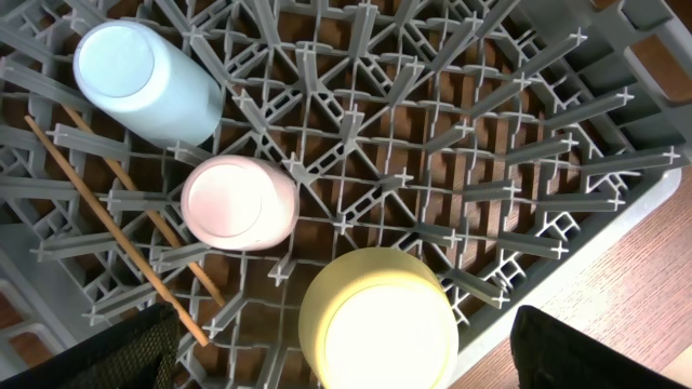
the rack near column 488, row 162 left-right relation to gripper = right
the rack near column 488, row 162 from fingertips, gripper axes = right 5.4 inches, then down 1.6 inches, then forward 9.7 inches
